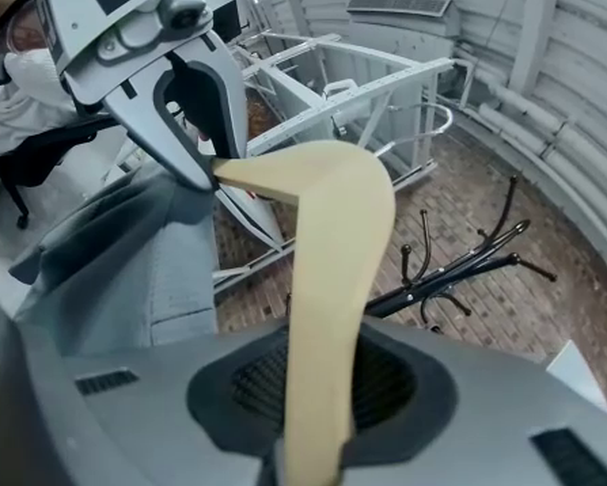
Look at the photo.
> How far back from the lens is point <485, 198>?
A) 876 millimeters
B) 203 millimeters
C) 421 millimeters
A
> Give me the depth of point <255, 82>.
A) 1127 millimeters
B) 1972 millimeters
A
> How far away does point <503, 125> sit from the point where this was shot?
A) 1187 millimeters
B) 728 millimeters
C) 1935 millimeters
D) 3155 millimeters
B
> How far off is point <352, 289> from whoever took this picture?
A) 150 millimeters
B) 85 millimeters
B
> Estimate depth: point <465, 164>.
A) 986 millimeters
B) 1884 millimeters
A
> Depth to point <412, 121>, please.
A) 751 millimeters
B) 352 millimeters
A
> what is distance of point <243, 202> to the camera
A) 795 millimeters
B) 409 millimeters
A
